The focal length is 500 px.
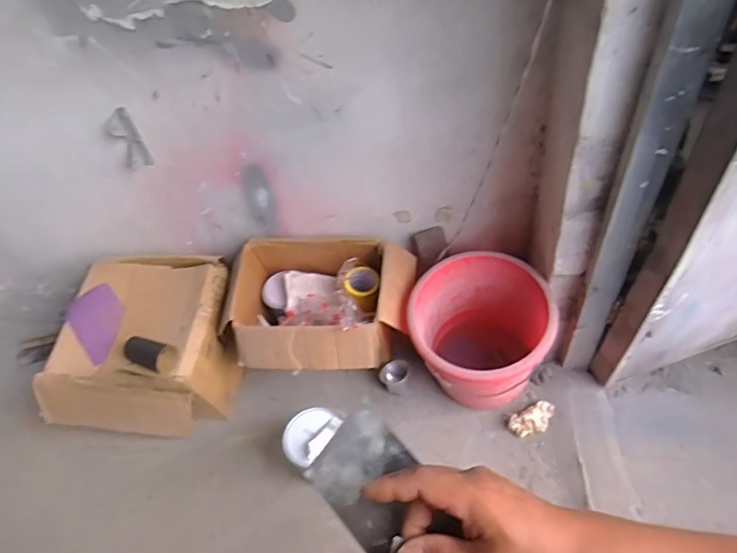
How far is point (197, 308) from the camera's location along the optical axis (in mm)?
1421

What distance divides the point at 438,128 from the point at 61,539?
1472mm

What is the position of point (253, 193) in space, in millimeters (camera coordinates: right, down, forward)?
(-322, -235, 1422)

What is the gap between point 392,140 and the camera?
4.124 feet

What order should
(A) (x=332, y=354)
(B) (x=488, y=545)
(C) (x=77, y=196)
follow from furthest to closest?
(C) (x=77, y=196) > (A) (x=332, y=354) > (B) (x=488, y=545)

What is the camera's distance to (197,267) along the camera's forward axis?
1571mm

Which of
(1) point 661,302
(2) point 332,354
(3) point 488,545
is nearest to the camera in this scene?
(3) point 488,545

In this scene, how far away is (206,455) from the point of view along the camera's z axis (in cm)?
149.5

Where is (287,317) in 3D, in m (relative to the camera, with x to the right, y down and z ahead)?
(-0.236, 0.118, 1.473)

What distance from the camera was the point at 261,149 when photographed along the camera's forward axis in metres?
1.30

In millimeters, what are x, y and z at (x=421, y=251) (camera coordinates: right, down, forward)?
(161, -74, 1487)

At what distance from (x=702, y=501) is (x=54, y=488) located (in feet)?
5.93

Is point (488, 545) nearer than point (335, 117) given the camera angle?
Yes

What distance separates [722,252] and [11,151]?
1803 millimetres

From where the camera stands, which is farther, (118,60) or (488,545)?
(118,60)

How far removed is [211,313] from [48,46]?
2.361 feet

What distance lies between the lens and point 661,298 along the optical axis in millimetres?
1102

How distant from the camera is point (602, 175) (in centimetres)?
97.6

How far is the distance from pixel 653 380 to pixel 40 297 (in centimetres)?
214.6

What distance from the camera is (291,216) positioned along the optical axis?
1.47m

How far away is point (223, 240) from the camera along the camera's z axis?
1575mm

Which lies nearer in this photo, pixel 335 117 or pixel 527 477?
pixel 335 117

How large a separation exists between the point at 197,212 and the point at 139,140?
269mm
